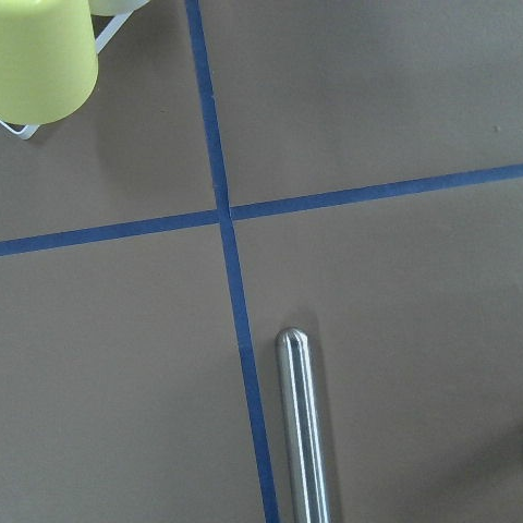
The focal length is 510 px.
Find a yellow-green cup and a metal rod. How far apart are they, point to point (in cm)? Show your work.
Yellow-green cup: pixel (21, 55), depth ≈ 22.7 cm
Metal rod: pixel (302, 427), depth ≈ 34.3 cm
Offset in the image plane ≈ 25.0 cm
Depth offset = 34.3 − 22.7 = 11.6 cm
Distance = √(offset in the image plane² + depth offset²) = √(25.0² + 11.6²) = 27.6 cm
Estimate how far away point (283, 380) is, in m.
0.346
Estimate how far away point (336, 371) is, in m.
0.355
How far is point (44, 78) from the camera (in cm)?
24.2
